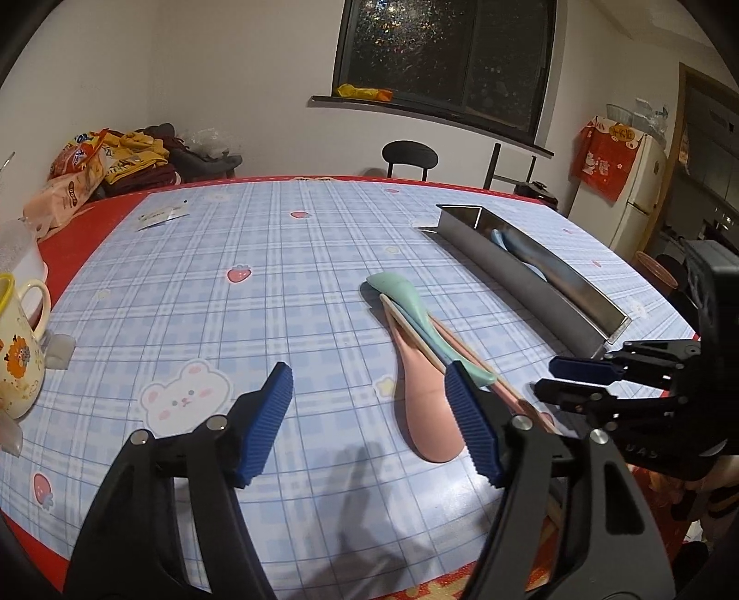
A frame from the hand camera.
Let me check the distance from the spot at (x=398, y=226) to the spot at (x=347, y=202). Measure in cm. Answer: Approximately 10.8 centimeters.
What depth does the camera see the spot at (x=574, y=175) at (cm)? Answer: Estimated at 158.0 centimeters.
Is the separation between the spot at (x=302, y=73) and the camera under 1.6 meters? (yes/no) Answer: yes
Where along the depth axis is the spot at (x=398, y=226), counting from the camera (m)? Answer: 0.399 meters, roughly.
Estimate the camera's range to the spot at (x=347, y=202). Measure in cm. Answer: Its depth is about 45.0 centimeters.
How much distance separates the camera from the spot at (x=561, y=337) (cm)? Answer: 23.9 centimeters.
